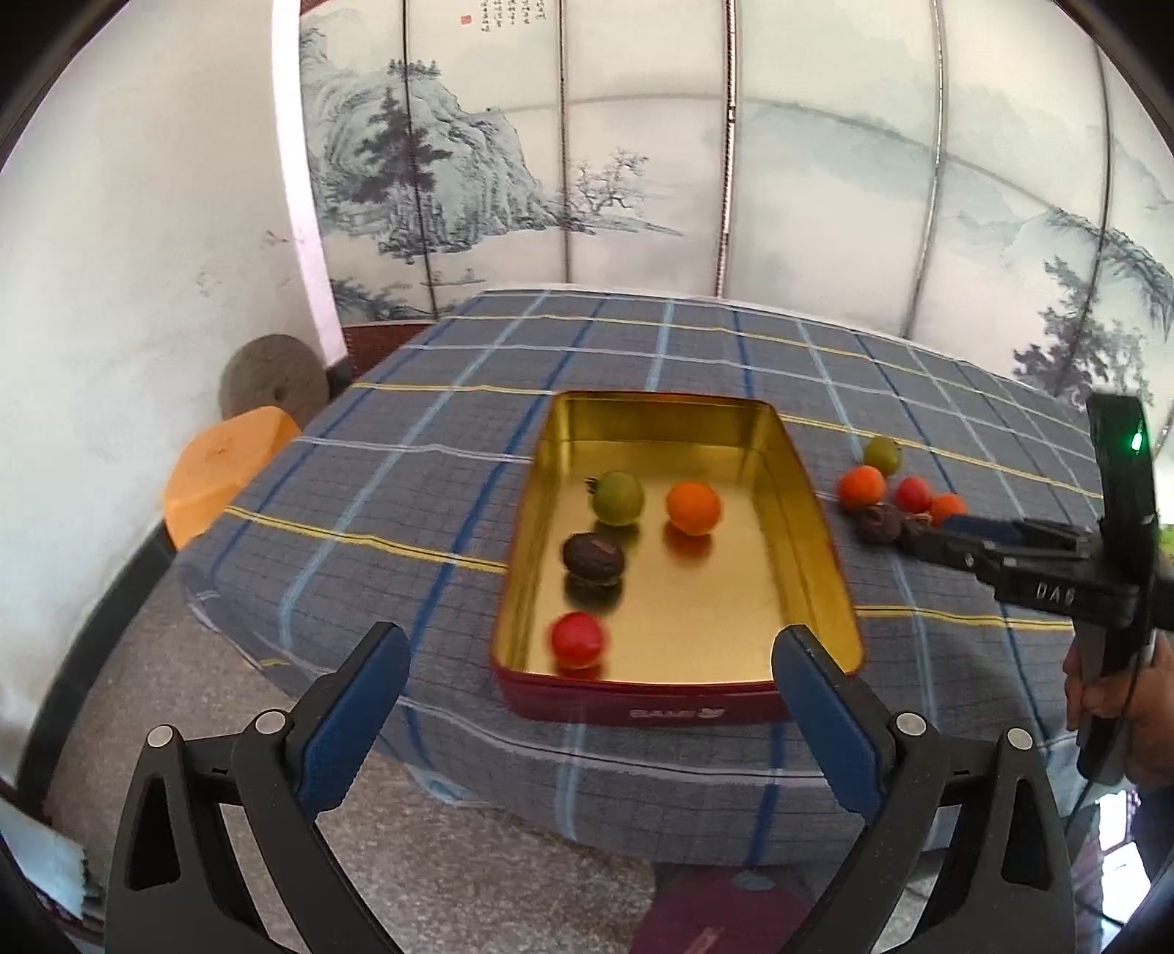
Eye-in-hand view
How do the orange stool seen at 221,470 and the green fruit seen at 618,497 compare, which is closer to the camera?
the green fruit
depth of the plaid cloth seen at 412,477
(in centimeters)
35.2 cm
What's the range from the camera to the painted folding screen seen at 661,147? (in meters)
0.828 m
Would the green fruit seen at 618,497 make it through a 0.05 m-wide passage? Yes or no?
yes
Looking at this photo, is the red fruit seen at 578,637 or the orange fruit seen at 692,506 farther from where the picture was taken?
the orange fruit
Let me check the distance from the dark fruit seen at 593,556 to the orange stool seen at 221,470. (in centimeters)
78.8 cm
